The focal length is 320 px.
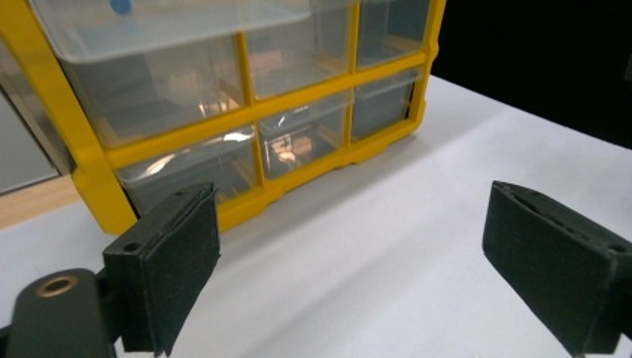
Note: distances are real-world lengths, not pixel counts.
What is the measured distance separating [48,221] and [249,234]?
0.722 ft

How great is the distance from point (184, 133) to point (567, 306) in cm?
25.2

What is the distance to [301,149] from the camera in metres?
0.360

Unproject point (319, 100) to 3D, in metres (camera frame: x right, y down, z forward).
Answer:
(0.003, -0.079, 0.327)

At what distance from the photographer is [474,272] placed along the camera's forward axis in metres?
0.295

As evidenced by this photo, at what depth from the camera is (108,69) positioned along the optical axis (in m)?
0.206

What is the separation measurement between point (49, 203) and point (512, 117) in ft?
2.156

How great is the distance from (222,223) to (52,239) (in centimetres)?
17.4

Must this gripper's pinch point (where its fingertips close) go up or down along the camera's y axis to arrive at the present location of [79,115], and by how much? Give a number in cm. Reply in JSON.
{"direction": "up", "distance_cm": 4.7}

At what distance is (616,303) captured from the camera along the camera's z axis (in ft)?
0.202

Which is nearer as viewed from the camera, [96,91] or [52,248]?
[96,91]

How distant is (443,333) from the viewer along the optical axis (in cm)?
25.2

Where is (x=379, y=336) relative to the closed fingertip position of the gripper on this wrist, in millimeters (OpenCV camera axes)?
(39, 115, 137)

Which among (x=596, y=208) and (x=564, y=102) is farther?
(x=564, y=102)

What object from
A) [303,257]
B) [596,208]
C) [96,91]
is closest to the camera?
[96,91]

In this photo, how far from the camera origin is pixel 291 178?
1.181 ft

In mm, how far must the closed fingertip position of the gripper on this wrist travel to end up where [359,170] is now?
299

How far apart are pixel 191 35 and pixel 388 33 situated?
0.264m

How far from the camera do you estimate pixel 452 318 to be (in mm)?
262

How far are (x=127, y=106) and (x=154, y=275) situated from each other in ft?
0.664

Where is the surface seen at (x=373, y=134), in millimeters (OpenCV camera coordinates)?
(75, -58, 428)

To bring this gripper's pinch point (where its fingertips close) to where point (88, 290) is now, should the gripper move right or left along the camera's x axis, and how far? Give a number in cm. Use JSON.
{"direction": "left", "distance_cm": 5.0}

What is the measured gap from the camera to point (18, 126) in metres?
1.117

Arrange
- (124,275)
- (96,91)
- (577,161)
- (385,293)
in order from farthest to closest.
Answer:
(577,161), (385,293), (96,91), (124,275)

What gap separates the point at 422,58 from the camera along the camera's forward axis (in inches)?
15.64

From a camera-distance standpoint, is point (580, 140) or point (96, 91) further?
point (580, 140)

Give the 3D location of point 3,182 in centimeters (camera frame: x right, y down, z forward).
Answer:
(-116.6, 1.4, 119.6)
